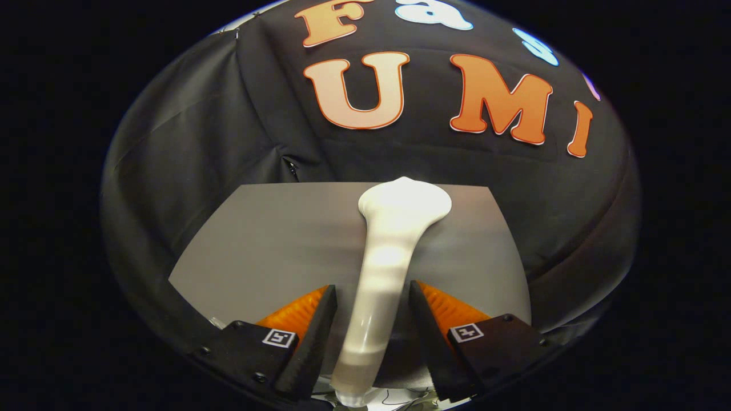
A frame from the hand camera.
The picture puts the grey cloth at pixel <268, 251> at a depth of 188 millimetres.
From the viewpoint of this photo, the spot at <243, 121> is 481 millimetres away.
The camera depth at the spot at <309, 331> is 70 millimetres.
